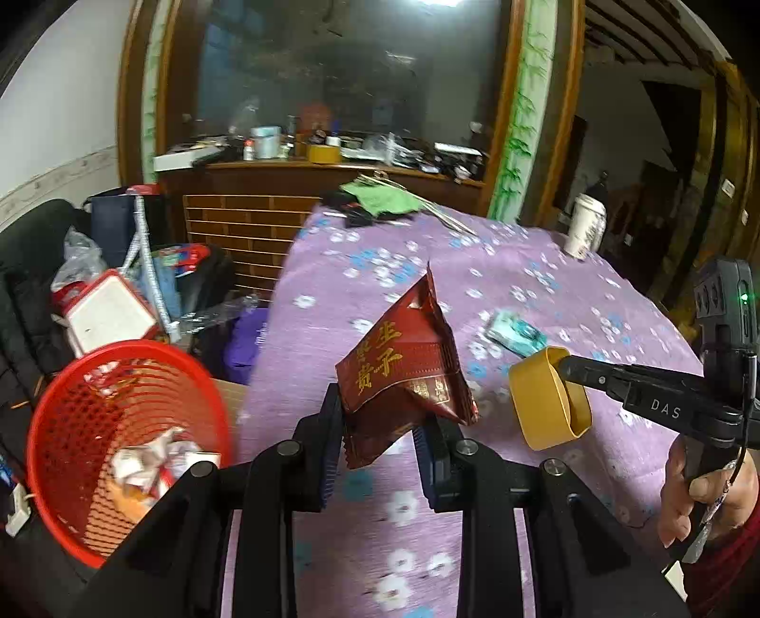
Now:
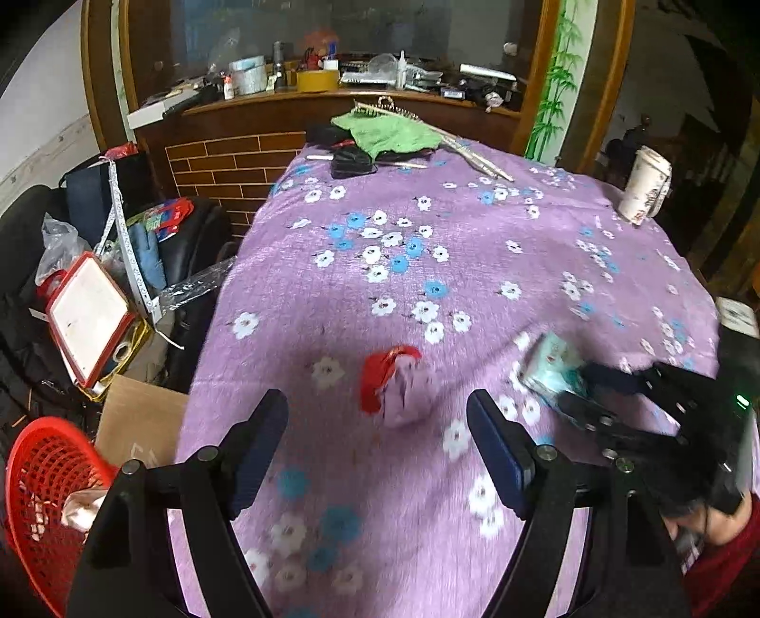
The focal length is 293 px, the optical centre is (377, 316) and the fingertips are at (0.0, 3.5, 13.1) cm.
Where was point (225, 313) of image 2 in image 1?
[287, 296]
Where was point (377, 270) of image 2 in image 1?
[386, 280]
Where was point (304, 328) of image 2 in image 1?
[346, 305]
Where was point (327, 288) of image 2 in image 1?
[356, 288]
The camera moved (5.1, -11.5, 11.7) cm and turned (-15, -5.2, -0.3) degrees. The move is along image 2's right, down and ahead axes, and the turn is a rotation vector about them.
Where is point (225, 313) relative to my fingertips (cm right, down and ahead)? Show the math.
In image 1: (287, 296)
Lens distortion: large, but it has little effect on this depth
Without the rotation = (287, 296) rotated by (15, 5.2, 0.3) degrees = (312, 217)
Shift in y = 217 − 313 = -96 px
Pixels from centre = 217 − 316 = -99 px
Depth = (focal length × move down − pixels from centre × move ahead) / shift = (293 × (-11.5) − (-99) × 11.7) / (-96) = (-3369.5 − (-1158.3)) / (-96) = -2211.2 / (-96) = 23.0 cm
Right of the camera ≈ -13.3 cm
Down from the camera ≈ -0.3 cm
Offset = (right, down, depth) − fingertips = (-13.3, -0.3, 23.0) − (0.0, 3.5, 13.1) = (-13.3, -3.8, 9.9) cm
Between the fingers? no
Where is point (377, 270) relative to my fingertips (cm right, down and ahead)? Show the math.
In image 1: (386, 280)
Lens distortion: small
Without the rotation = (386, 280) rotated by (15, 5.2, 0.3) degrees = (415, 197)
Shift in y = 197 − 270 = -73 px
Pixels from centre = 197 − 316 = -119 px
Depth = (focal length × move down − pixels from centre × move ahead) / shift = (293 × (-11.5) − (-119) × 11.7) / (-73) = (-3369.5 − (-1392.3)) / (-73) = -1977.2 / (-73) = 27.1 cm
Right of the camera = (x − centre x) × depth / focal length = (377 − 377) × 27.1 / 293 = 0.0 cm
Down from the camera = (y − centre y) × depth / focal length = (270 − 316) × 27.1 / 293 = -4.3 cm
Offset = (right, down, depth) − fingertips = (0.0, -4.3, 27.1) − (0.0, 3.5, 13.1) = (0.0, -7.8, 14.0) cm
Between the fingers? no
